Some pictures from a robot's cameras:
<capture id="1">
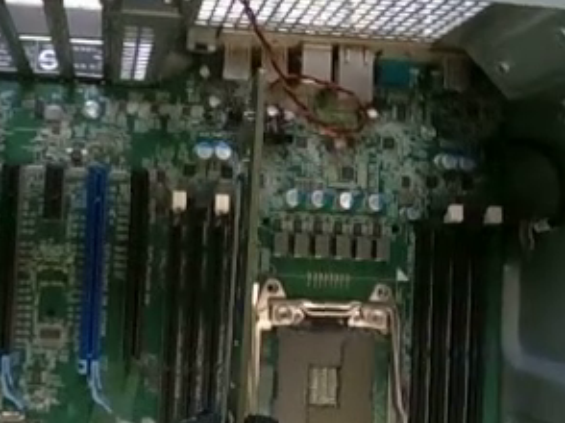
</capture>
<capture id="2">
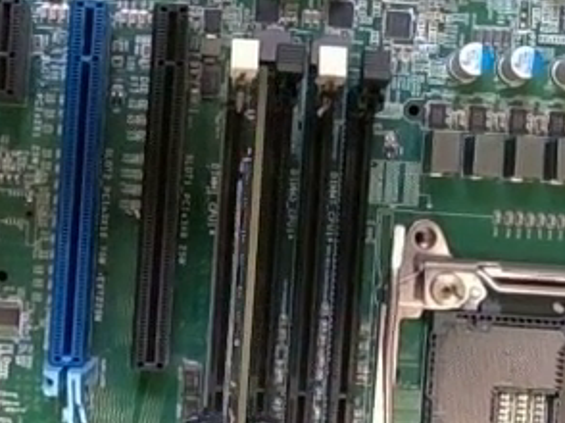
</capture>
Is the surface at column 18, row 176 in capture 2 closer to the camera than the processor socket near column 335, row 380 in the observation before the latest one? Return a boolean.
true

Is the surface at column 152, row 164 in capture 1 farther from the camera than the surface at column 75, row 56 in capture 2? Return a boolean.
true

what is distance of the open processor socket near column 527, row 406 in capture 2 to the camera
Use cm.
20.3 cm

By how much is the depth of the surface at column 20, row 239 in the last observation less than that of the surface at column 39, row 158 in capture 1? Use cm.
16.8 cm

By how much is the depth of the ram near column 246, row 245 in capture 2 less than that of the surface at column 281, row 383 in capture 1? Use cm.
18.6 cm

